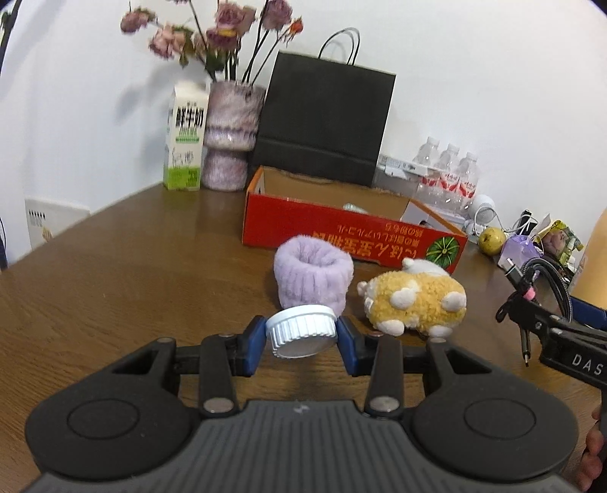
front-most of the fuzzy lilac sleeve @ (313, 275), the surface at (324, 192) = fuzzy lilac sleeve @ (313, 275)
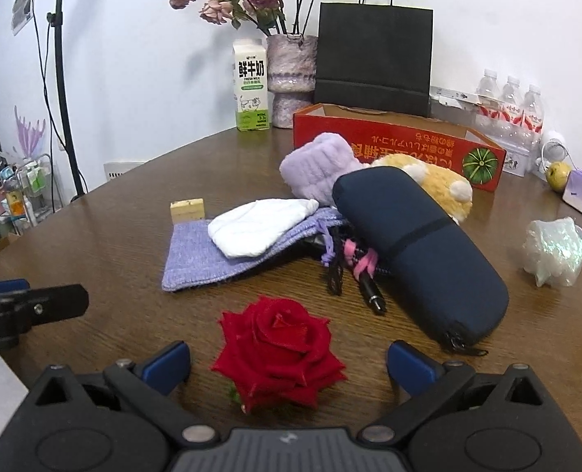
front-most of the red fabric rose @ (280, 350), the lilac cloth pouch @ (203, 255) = red fabric rose
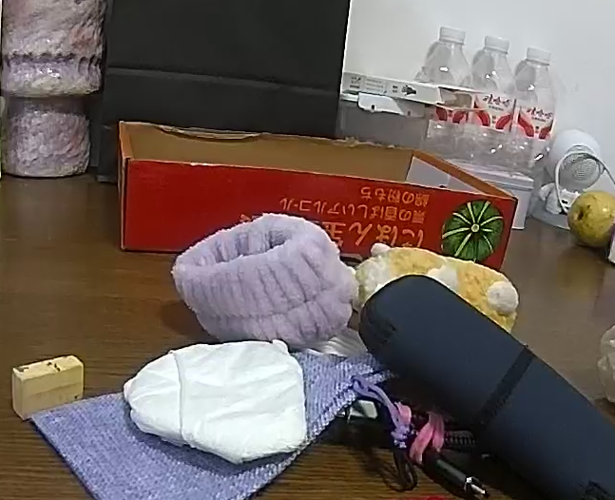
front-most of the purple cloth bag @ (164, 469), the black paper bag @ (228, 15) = purple cloth bag
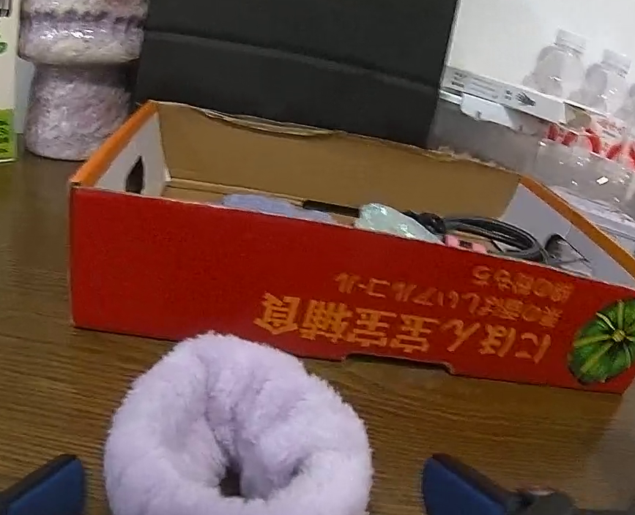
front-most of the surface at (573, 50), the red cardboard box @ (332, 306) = red cardboard box @ (332, 306)
